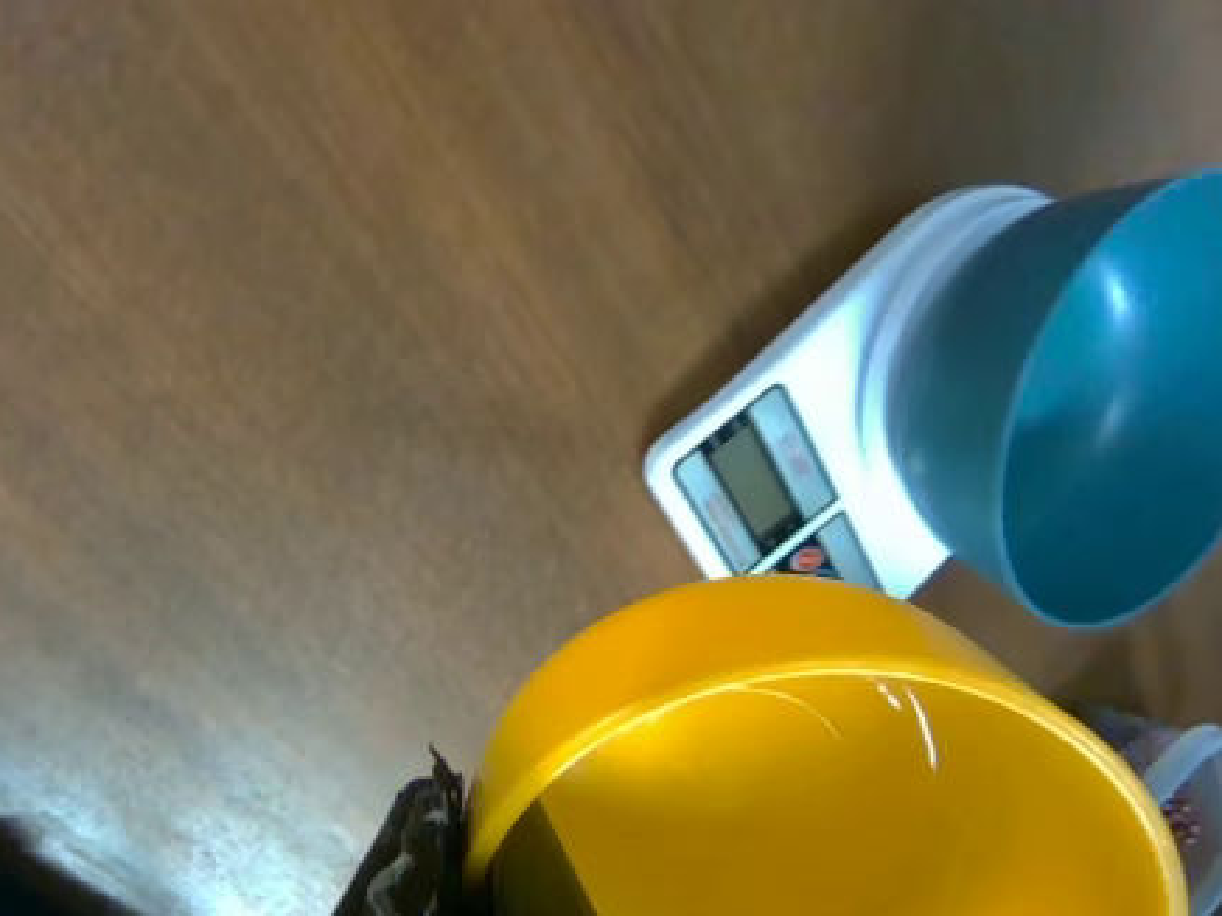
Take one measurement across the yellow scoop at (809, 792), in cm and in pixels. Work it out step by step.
Actual size ≈ 6.6 cm
Opposite edges: (475, 792), (1142, 792)
Size in the image = 1142 - 475 = 667 px
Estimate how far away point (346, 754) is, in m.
0.342
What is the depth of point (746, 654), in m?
0.084
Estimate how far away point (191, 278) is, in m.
0.267
